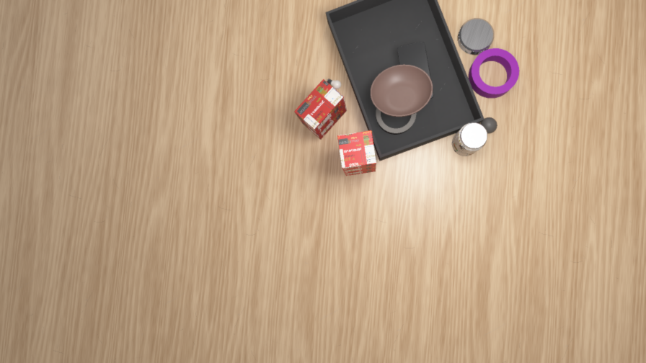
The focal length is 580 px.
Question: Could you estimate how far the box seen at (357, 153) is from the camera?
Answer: About 1.24 metres

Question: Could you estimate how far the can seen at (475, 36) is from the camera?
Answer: About 1.41 metres

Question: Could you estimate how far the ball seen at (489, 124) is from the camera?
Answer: About 1.39 metres

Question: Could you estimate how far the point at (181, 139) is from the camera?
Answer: About 1.49 metres

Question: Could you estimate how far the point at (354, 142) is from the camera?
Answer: About 1.25 metres

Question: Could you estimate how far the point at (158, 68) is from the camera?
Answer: About 1.51 metres

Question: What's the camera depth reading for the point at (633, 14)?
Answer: About 1.42 metres

